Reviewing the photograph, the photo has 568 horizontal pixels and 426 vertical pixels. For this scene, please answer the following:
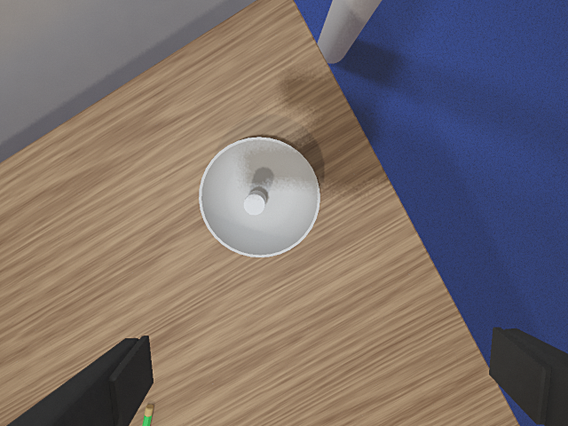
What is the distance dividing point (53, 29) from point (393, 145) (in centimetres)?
89.2

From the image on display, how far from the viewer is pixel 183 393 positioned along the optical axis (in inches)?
18.31

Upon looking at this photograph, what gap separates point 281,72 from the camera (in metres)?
0.40

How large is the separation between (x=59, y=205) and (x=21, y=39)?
0.631 ft

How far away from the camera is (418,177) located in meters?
1.05

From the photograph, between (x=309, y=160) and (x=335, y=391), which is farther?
(x=335, y=391)

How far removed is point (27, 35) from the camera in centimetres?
37.1

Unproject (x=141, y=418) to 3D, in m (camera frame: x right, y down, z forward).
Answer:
(-0.203, 0.293, 0.470)

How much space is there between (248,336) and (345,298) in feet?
0.47

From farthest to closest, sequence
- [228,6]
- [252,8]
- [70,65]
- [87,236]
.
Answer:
[228,6] > [70,65] > [87,236] > [252,8]

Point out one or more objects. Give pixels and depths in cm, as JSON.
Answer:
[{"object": "cylinder", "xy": [255, 202], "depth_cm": 37.5}, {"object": "bowl", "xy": [268, 177], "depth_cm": 41.5}]

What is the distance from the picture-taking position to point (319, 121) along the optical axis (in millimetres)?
409

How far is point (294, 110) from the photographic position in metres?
0.41

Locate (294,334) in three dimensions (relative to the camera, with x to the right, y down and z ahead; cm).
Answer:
(1.4, 16.7, 45.4)

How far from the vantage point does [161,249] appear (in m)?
0.43

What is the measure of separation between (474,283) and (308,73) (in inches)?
40.47

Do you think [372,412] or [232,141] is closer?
[232,141]

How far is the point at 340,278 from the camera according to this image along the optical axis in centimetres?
44.3
